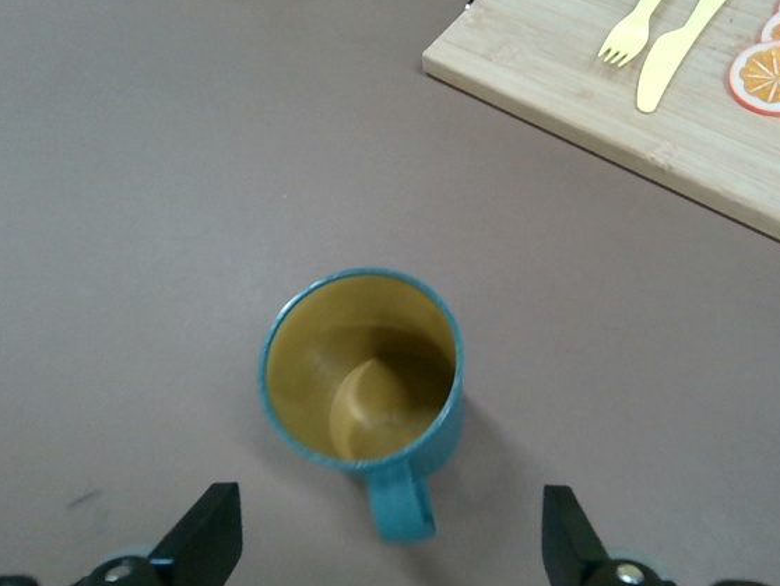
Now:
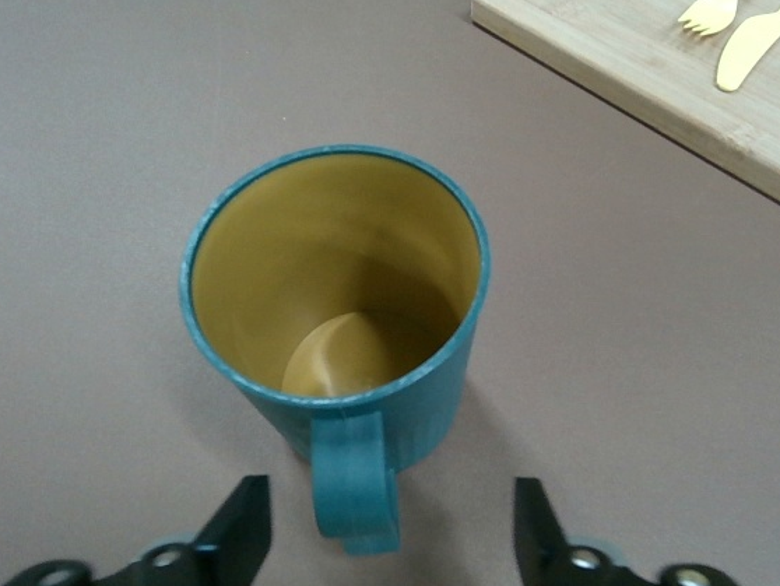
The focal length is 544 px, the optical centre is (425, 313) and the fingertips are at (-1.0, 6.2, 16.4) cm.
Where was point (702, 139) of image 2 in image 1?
[630, 159]
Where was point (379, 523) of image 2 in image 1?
[420, 532]
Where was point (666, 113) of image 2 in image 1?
[598, 141]
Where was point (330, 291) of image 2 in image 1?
[352, 353]
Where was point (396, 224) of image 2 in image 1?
[392, 308]
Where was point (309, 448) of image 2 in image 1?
[364, 486]
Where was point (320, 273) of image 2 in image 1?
[343, 343]
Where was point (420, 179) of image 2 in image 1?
[404, 285]
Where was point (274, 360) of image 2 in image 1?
[320, 411]
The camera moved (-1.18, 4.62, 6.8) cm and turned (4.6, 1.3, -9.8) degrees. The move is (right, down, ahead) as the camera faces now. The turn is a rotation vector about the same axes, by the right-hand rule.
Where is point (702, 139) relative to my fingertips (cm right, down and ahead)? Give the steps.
In image 1: (630, 159)
Lens distortion: small
Without the rotation = (630, 159) rotated by (-4.6, -1.3, 9.8) degrees = (632, 241)
Parallax in y = 241 − 139 = 102 px
Pixels from centre = 241 − 313 = -72 px
Depth = (focal length × move down − pixels from centre × move ahead) / parallax = (544 × 4.62 − (-72) × 6.8) / 102 = (2513.28 − (-489.6)) / 102 = 3002.88 / 102 = 29.4 cm
Right of the camera ≈ 15.1 cm
Down from the camera ≈ -9.5 cm
From the fingertips = (right, down, depth) − fingertips = (15.1, -9.5, 29.4) − (-1.0, 6.2, 16.4) = (16.1, -15.7, 13.0) cm
Would the fingertips close on that exact spot? no
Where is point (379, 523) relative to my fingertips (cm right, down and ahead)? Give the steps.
In image 1: (420, 532)
Lens distortion: small
Without the rotation = (420, 532) rotated by (-4.6, -1.3, 9.8) degrees = (365, 579)
Parallax in y = 579 − 523 = 56 px
Pixels from centre = 579 − 313 = 266 px
Depth = (focal length × move down − pixels from centre × move ahead) / parallax = (544 × 4.62 − 266 × 6.8) / 56 = (2513.28 − 1808.8) / 56 = 704.48 / 56 = 12.6 cm
Right of the camera = (x − centre x) × depth / focal length = (379 − 425) × 12.6 / 544 = -1.1 cm
Down from the camera = (y − centre y) × depth / focal length = (523 − 313) × 12.6 / 544 = 4.9 cm
From the fingertips = (right, down, depth) − fingertips = (-1.1, 4.9, 12.6) − (-1.0, 6.2, 16.4) = (-0.1, -1.3, -3.8) cm
Would the fingertips close on that exact spot? maybe
